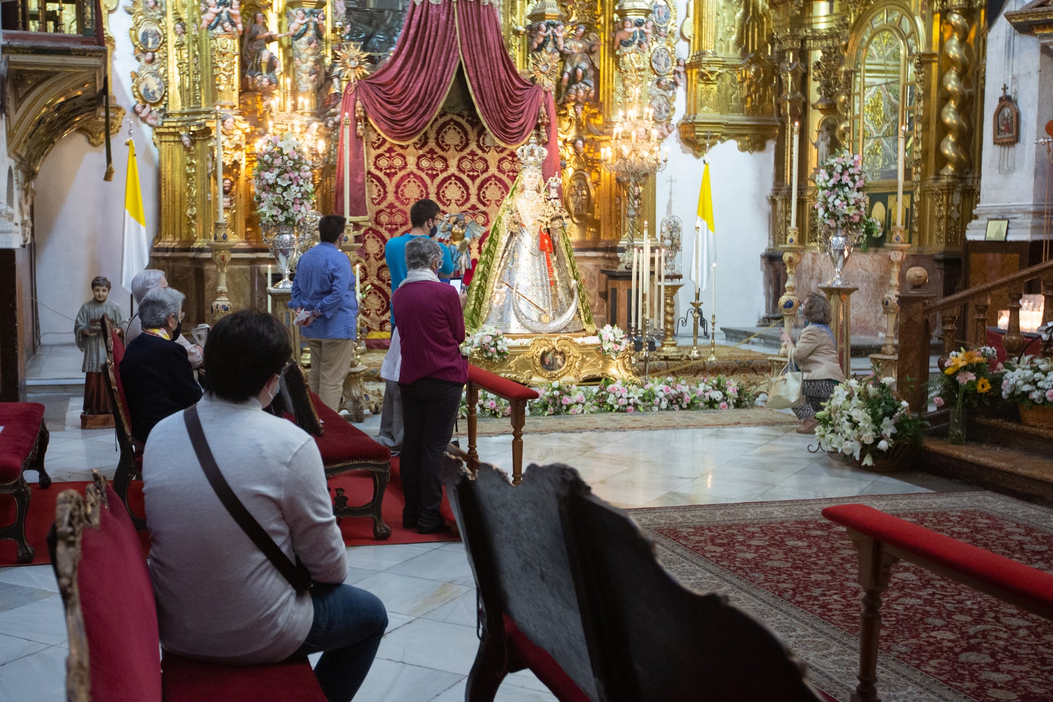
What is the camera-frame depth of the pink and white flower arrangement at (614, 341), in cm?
951.6
